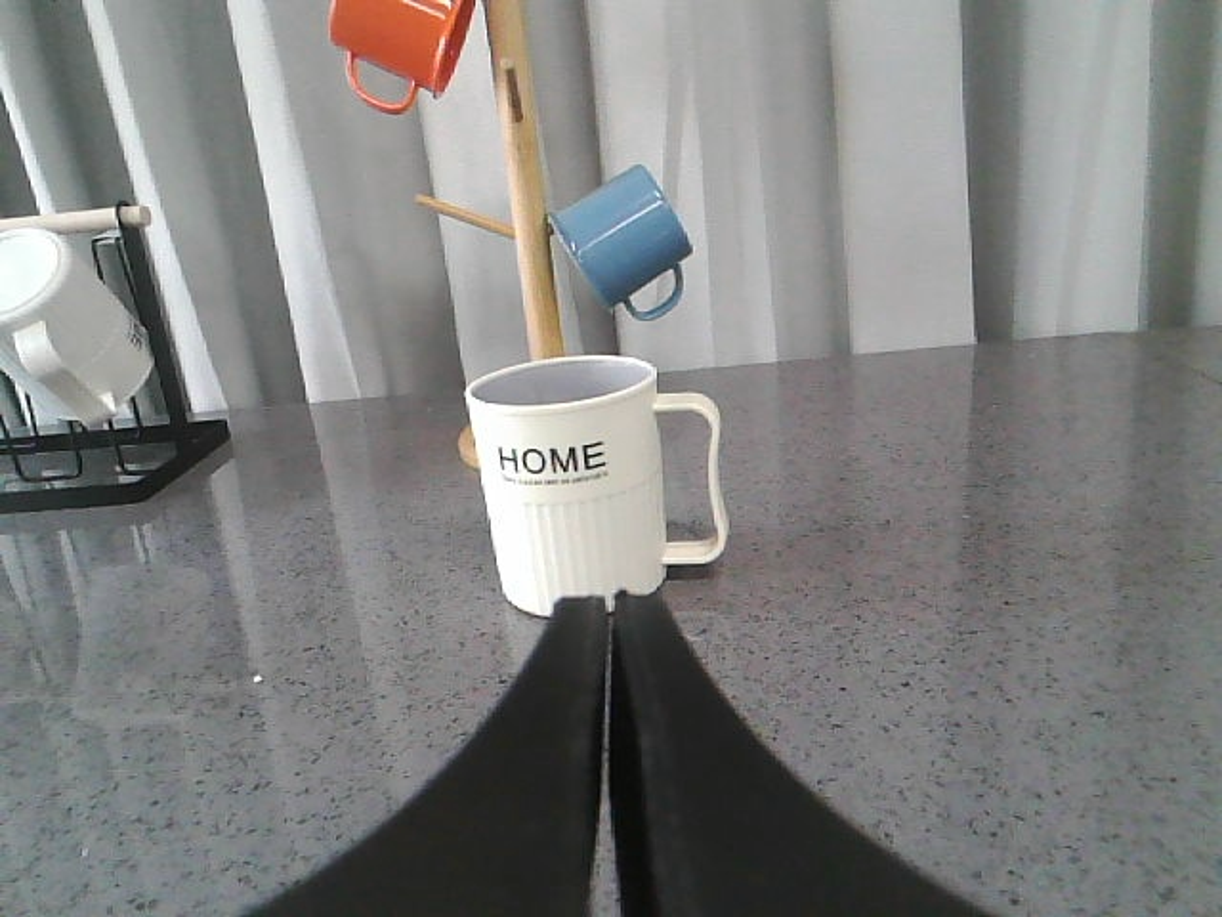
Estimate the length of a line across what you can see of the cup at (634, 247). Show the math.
Physical span ≈ 6.6 cm
Opposite edges: (586, 277), (678, 222)
Apparent span = √((678 − 586)² + (277 − 222)²) = 107 px
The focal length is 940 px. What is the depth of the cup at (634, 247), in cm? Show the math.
Distance = focal length × physical span / apparent span = 940 × 6.6 / 107 = 58.0 cm
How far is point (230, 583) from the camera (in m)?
0.47
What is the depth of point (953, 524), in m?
0.45
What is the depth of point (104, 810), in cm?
31.1
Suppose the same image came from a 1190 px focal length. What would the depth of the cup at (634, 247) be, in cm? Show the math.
Distance = focal length × physical span / apparent span = 1190 × 6.6 / 107 = 73.4 cm
